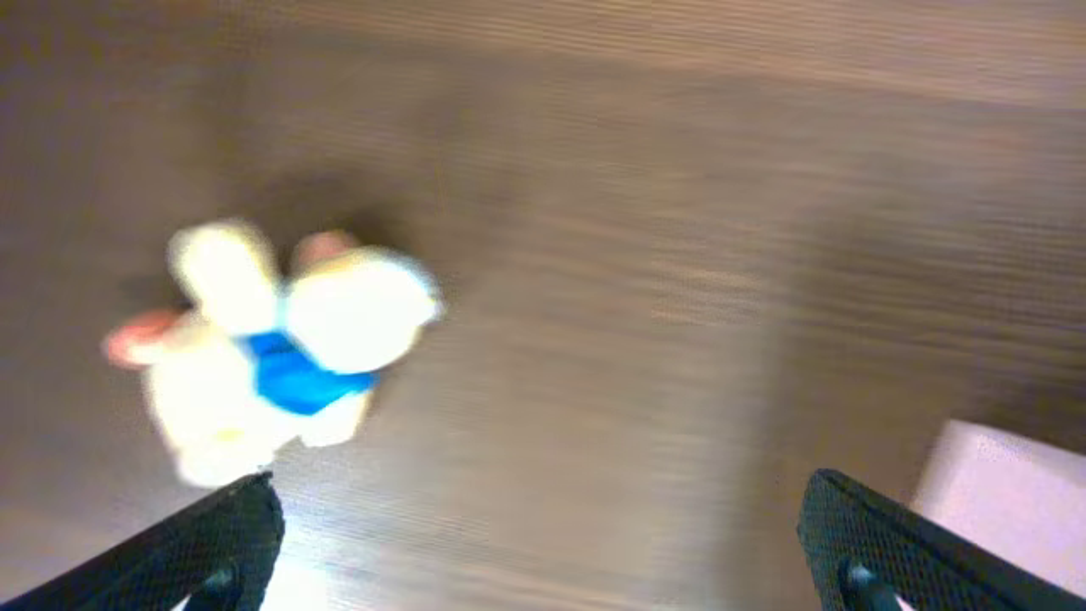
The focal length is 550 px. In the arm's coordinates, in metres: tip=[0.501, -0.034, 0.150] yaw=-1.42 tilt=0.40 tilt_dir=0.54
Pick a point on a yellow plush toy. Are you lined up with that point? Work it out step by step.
Yellow plush toy: at (258, 364)
Spot straight below the gripper: (597, 350)
Error right in the picture ≈ -0.126 m
Error up in the picture ≈ 0.000 m
Picture right, in the arm's axes = (cos(yaw), sin(yaw)) = (cos(-1.42), sin(-1.42)) = (0.150, -0.989)
Picture up, in the arm's axes = (-sin(yaw), cos(yaw)) = (0.989, 0.150)
Move = error right * picture right + error up * picture up = -0.126 * (0.150, -0.989) + 0.000 * (0.989, 0.150) = (-0.019, 0.125) m
Goal = tip + move = (0.501, -0.034) + (-0.019, 0.125) = (0.482, 0.091) m
Distance to move = sqrt((-0.019)^2 + 0.125^2) = 0.126 m
Lined up (within 0.02 m)? 0.126 >= 0.02, so no
